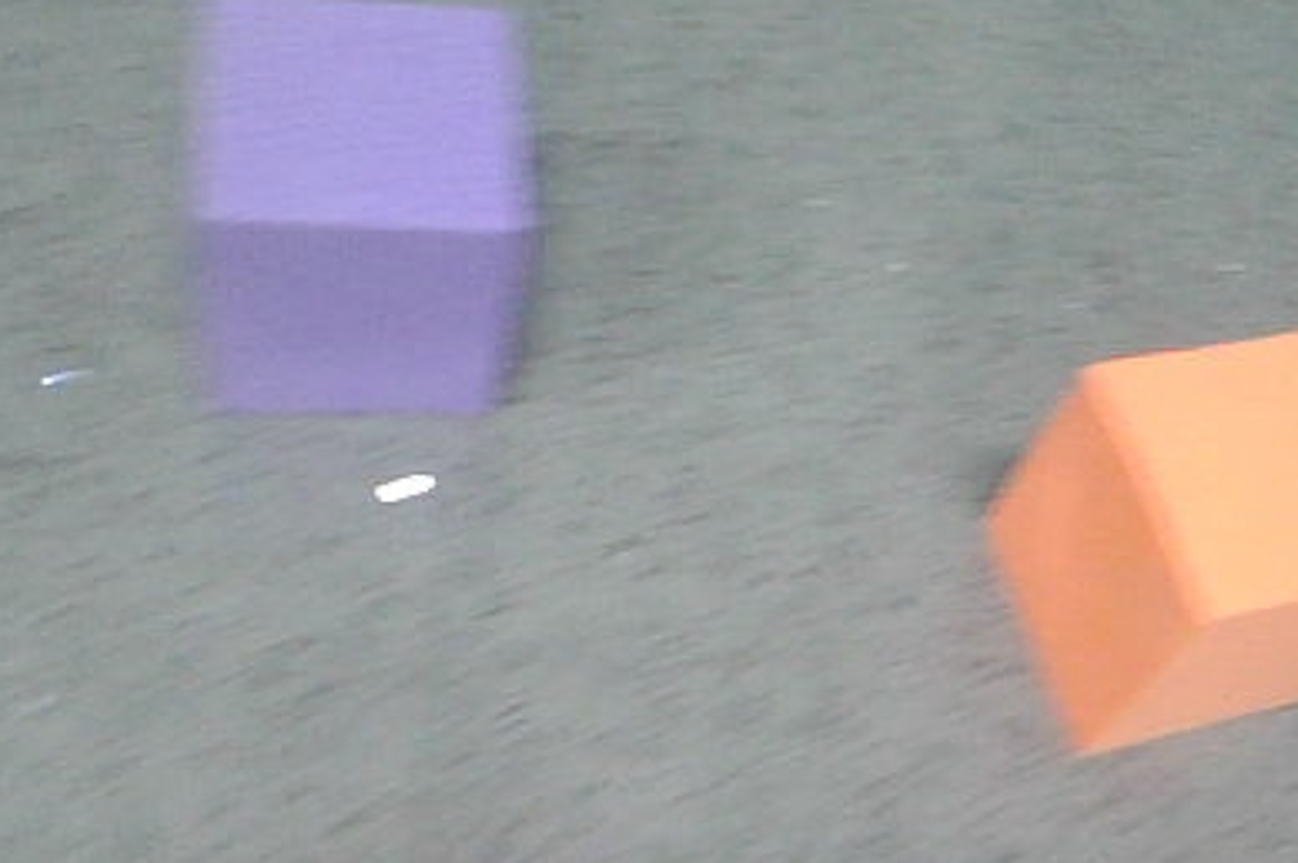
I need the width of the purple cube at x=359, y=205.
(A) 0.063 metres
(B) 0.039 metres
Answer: A
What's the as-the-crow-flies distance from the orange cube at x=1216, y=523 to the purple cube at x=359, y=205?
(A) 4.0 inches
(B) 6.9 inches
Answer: B
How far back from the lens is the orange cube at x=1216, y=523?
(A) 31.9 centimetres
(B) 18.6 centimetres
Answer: A
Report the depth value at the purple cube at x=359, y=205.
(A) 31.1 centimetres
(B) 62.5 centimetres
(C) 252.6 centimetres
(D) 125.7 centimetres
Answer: A
